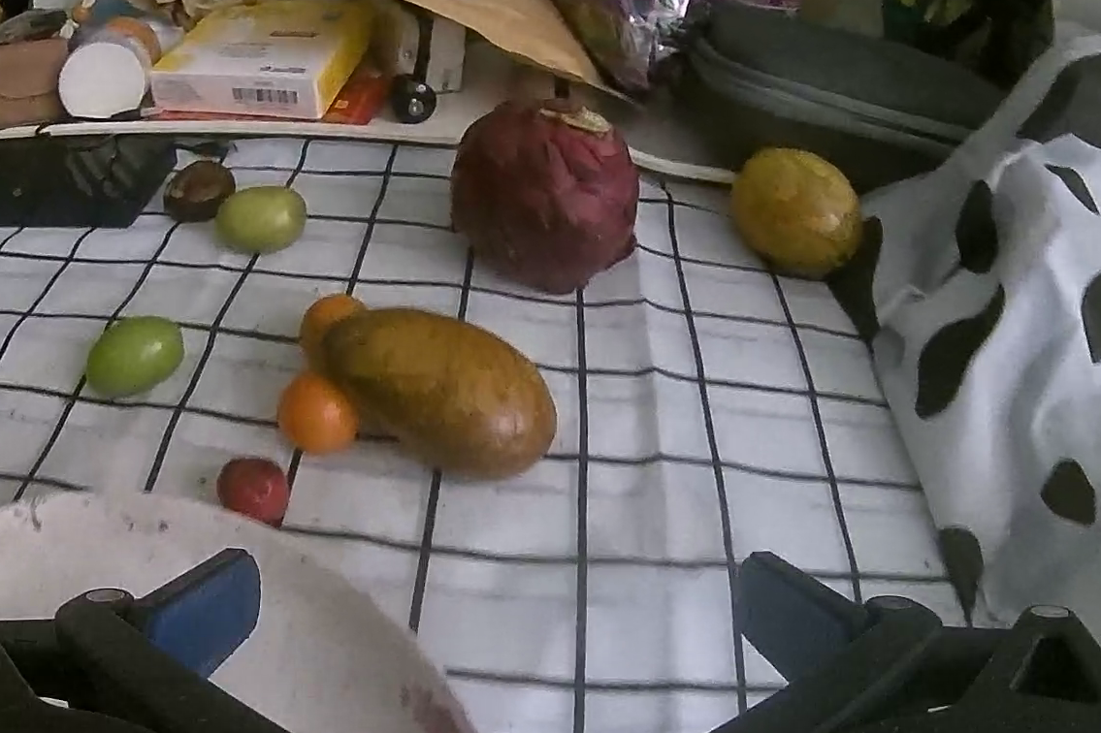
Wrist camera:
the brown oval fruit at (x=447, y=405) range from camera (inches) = 8.2
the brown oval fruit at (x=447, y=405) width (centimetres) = 4.2
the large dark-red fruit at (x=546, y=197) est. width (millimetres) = 72
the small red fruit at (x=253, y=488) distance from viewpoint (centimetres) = 20.4
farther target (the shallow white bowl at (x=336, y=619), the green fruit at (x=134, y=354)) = green fruit
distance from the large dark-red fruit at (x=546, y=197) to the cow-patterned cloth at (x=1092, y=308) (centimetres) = 22.3
